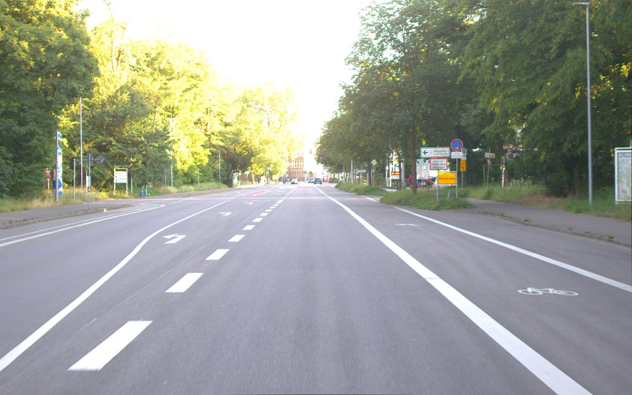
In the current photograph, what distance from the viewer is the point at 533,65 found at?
51.6 m

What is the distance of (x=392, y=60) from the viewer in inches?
2510

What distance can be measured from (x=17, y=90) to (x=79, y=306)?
5486 centimetres

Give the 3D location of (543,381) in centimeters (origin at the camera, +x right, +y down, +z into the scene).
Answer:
(173, 140, 849)

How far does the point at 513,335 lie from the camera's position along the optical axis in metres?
10.9

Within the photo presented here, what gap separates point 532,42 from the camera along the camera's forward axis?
52.7 m

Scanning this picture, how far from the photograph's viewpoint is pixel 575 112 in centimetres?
5108

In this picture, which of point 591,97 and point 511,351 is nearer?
point 511,351

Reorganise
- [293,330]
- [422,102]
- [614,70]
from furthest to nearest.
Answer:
[422,102] → [614,70] → [293,330]

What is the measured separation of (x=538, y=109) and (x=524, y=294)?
4308 centimetres

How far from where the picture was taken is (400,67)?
62.9m

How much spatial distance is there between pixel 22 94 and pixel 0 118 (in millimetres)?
3120

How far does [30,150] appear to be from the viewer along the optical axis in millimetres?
66072

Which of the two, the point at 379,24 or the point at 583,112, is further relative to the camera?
the point at 379,24

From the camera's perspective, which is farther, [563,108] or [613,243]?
[563,108]

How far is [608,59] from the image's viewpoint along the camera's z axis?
163 ft

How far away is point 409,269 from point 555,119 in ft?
108

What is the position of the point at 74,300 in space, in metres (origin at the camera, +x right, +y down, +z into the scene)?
(-2.93, 1.30, 13.83)

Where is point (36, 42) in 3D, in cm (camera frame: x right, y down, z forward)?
(-1490, -807, 6057)

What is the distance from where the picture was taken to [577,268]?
63.1 ft

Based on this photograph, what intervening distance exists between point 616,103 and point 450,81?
13.1m

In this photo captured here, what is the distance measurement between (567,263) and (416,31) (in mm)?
42354

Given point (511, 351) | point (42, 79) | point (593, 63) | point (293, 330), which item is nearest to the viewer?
point (511, 351)
